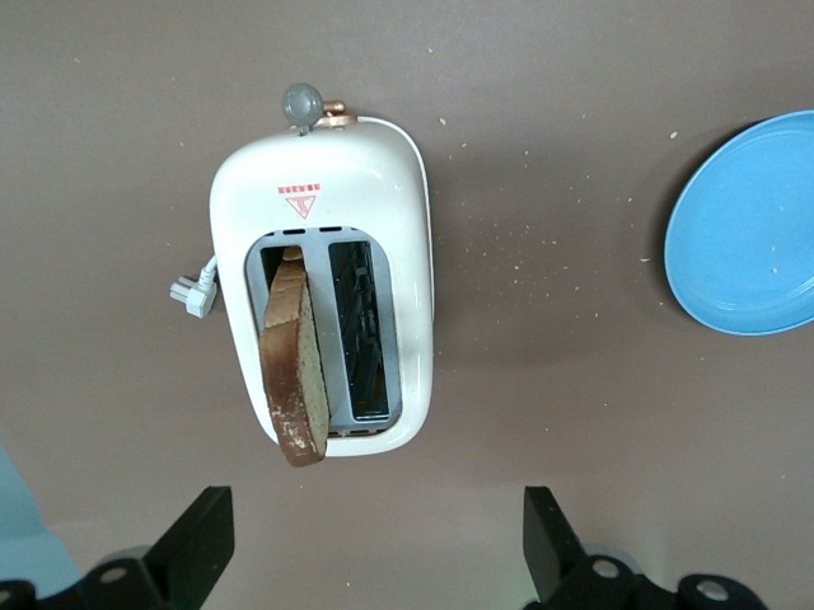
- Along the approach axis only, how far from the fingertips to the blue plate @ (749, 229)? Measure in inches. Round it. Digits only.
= 11
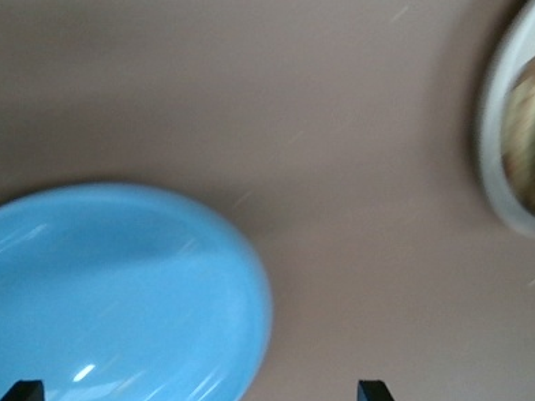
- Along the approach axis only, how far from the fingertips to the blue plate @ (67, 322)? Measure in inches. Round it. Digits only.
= 5
